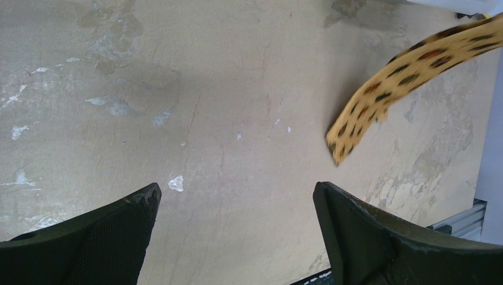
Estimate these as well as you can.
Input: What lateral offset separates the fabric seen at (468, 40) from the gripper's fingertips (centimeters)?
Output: right: 22.0 centimeters
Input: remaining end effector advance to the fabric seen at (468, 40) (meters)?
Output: roughly 0.164 meters
